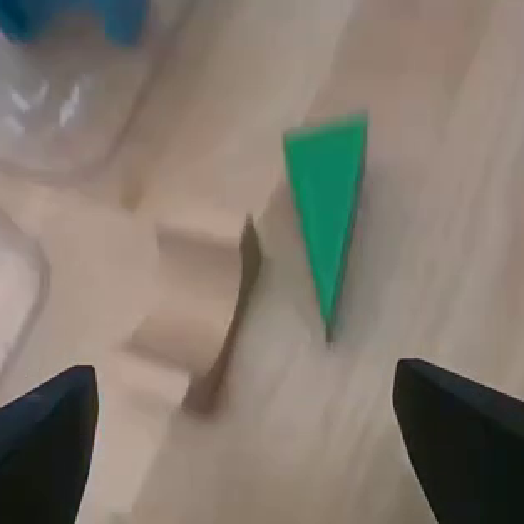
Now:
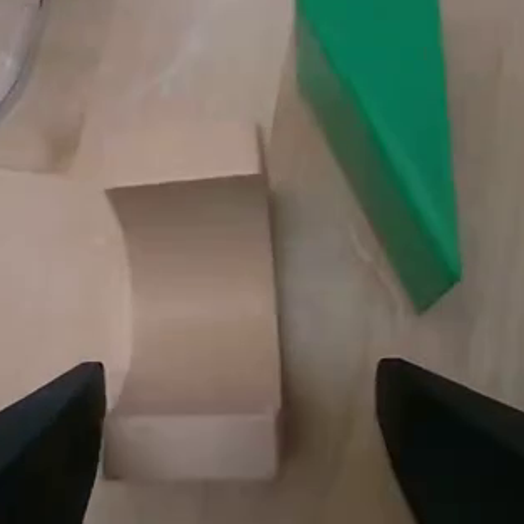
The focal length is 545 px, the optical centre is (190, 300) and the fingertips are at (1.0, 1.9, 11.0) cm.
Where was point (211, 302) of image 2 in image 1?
[194, 310]
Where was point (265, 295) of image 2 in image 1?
[228, 313]
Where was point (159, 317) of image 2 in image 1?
[164, 312]
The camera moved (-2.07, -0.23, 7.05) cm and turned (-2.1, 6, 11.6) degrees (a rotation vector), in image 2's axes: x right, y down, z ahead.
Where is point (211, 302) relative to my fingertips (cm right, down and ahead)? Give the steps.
Same point in image 1: (194, 310)
Lens distortion: small
Without the rotation = (194, 310) rotated by (2.1, -6, -11.6) degrees = (137, 295)
Shift in x = 137 - 211 = -74 px
Pixels from centre = 137 - 190 = -53 px
Depth = (focal length * move right - pixels from centre * move ahead) / shift = (545 * (-2.07) - (-53) * 7.05) / (-74) = (-1128.15 - (-373.65)) / (-74) = -754.5 / (-74) = 10.2 cm
Right of the camera = (x - centre x) * depth / focal length = (211 - 190) * 10.2 / 545 = 0.4 cm
Down from the camera = (y - centre y) * depth / focal length = (302 - 300) * 10.2 / 545 = 0.0 cm
From the fingertips = (right, down, depth) - fingertips = (0.4, 0.0, 10.2) - (1.0, 1.9, 11.0) = (-0.6, -1.9, -0.8) cm
Would the fingertips close on that exact spot? no
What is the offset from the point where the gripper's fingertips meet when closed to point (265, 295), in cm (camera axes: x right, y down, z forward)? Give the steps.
Same point in image 1: (228, 313)
Lens distortion: small
Without the rotation = (228, 313) rotated by (2.1, -6, -11.6) degrees = (171, 291)
Shift in x = 171 - 265 = -94 px
Pixels from centre = 171 - 190 = -19 px
Depth = (focal length * move right - pixels from centre * move ahead) / shift = (545 * (-2.07) - (-19) * 7.05) / (-94) = (-1128.15 - (-133.95)) / (-94) = -994.2 / (-94) = 10.6 cm
Right of the camera = (x - centre x) * depth / focal length = (265 - 190) * 10.6 / 545 = 1.5 cm
Down from the camera = (y - centre y) * depth / focal length = (295 - 300) * 10.6 / 545 = -0.1 cm
From the fingertips = (right, down, depth) - fingertips = (1.5, -0.1, 10.6) - (1.0, 1.9, 11.0) = (0.5, -2.0, -0.4) cm
Would the fingertips close on that exact spot? no
